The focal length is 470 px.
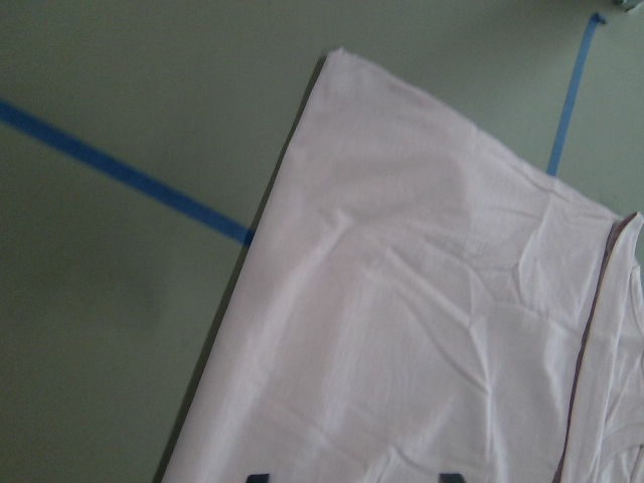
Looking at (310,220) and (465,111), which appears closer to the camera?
(310,220)

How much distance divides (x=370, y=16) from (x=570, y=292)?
0.25m

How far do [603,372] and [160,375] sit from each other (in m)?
0.33

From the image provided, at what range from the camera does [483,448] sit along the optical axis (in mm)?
304

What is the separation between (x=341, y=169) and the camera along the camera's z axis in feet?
0.96

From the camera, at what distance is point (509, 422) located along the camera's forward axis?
0.32 m

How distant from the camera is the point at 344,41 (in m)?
0.31

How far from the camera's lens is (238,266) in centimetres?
25.7

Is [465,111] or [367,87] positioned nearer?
[367,87]

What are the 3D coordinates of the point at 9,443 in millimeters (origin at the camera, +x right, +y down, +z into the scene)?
(-137, 87, 203)

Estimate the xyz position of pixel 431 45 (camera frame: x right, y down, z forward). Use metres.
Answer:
(0.079, -0.144, 0.340)

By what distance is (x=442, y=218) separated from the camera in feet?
1.05

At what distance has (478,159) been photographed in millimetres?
341

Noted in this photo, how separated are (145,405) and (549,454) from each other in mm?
274

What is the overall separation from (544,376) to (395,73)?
0.24 metres

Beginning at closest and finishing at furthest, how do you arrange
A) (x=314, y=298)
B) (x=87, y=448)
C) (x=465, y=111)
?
(x=87, y=448) < (x=314, y=298) < (x=465, y=111)

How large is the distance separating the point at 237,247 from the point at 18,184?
0.355 feet

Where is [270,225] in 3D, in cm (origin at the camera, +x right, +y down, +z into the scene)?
(-3.0, -1.0, 26.6)

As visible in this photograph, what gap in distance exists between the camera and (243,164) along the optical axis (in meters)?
0.27

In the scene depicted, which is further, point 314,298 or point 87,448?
point 314,298

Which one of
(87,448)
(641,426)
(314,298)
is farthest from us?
(641,426)

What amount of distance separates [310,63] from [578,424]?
31.8 cm

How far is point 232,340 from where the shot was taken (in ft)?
0.82
